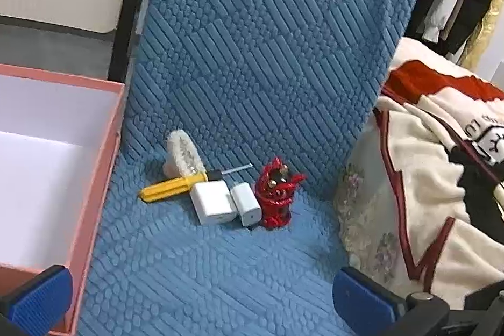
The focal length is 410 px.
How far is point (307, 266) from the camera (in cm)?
54.5
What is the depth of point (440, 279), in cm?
38.9
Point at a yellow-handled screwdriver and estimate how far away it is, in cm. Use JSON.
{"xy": [175, 186], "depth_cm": 56.3}
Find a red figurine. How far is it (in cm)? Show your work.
Pixel: (276, 193)
Endpoints: (264, 227), (285, 165)
Span in the image = sqrt((285 - 264)**2 + (227 - 165)**2) = 65 px
Physical span ~ 9.5 cm
Depth = focal length * physical span / span in the image = 410 * 9.5 / 65 = 59.9 cm
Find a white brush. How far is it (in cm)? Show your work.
Pixel: (184, 156)
Endpoints: (176, 130), (185, 176)
Span in the image = sqrt((185 - 176)**2 + (176 - 130)**2) = 47 px
Physical span ~ 6.5 cm
Depth = focal length * physical span / span in the image = 410 * 6.5 / 47 = 56.7 cm
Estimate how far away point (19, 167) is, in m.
0.542
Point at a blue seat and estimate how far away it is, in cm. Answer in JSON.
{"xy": [205, 285], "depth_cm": 48.0}
